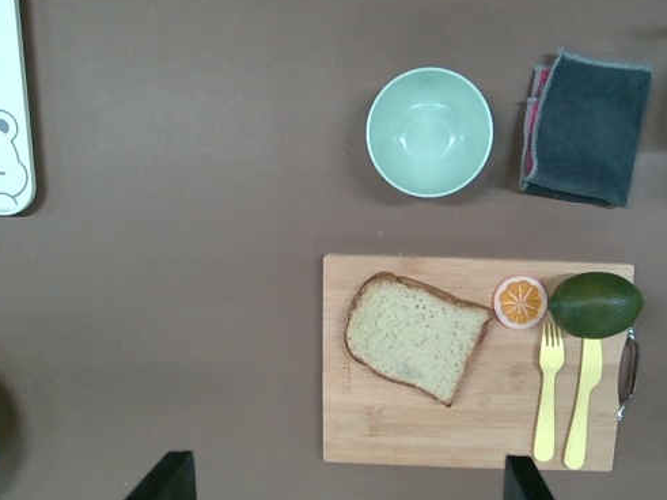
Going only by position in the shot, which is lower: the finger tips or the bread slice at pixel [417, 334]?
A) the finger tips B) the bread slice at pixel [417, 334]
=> A
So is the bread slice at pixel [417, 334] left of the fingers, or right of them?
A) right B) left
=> A
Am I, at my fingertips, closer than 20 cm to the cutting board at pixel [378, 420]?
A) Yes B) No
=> B
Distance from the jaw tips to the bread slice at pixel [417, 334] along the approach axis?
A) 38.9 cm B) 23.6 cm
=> A
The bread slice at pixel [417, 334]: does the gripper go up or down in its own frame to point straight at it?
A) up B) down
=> B
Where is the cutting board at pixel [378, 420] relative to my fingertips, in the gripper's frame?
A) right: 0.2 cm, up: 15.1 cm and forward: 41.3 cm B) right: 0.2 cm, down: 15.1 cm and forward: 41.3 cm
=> B
